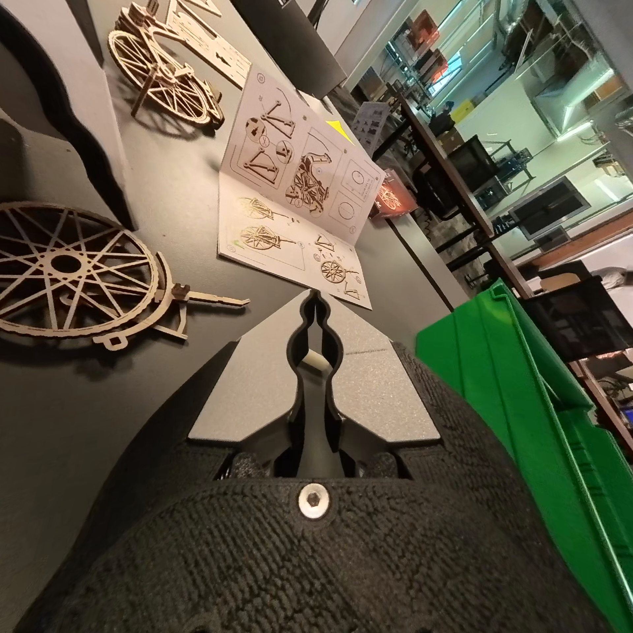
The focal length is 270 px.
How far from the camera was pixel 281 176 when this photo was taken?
24.2cm

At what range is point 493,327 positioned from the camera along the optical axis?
227 millimetres

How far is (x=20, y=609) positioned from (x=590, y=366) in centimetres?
345.6

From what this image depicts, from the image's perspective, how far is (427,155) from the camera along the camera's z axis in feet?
7.547

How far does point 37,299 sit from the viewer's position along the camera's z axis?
100 millimetres

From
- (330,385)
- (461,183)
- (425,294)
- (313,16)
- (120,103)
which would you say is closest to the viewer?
(330,385)

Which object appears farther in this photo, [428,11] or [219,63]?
[428,11]

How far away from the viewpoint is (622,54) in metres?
2.946

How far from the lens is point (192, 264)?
0.518ft

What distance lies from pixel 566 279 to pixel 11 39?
2.754 meters

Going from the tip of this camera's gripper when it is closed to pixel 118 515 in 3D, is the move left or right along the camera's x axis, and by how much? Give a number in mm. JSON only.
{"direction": "left", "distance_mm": 38}

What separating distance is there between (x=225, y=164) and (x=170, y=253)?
10.8cm

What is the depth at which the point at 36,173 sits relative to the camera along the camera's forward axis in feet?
0.406

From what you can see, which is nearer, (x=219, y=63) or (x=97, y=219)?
(x=97, y=219)

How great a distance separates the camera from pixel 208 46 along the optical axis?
296 millimetres

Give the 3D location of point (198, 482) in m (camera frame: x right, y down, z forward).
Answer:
(-0.025, 0.035, 0.056)

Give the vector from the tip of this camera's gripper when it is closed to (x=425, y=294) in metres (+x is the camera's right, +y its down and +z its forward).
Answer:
(0.170, -0.021, 0.259)

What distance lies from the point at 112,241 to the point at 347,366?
0.411ft

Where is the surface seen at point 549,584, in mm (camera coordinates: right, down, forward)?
(38, 44, 43)

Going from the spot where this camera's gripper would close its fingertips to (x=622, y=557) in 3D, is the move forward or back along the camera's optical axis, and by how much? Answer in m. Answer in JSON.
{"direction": "forward", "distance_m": 0.064}

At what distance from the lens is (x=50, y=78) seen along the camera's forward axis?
3.85 inches

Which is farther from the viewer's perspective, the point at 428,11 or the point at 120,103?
the point at 428,11

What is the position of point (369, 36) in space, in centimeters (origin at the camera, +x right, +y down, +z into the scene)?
(80.6, -427.0, 404.4)

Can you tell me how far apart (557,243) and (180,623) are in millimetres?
4802

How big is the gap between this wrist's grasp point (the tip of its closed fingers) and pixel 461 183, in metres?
2.333

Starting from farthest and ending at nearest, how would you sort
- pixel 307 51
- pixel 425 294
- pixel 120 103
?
pixel 307 51 > pixel 425 294 > pixel 120 103
